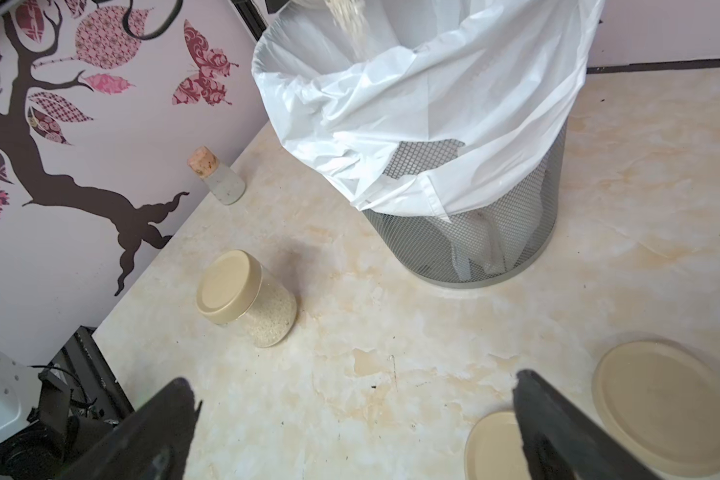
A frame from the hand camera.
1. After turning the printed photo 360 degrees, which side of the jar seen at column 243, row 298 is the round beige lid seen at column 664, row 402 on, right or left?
Right.
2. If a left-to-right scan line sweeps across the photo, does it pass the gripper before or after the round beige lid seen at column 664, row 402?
Before.
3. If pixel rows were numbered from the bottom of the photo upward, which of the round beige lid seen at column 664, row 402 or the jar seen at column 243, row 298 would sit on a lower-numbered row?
The round beige lid.
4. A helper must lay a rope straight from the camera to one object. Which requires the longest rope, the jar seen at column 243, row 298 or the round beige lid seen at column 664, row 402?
The jar.
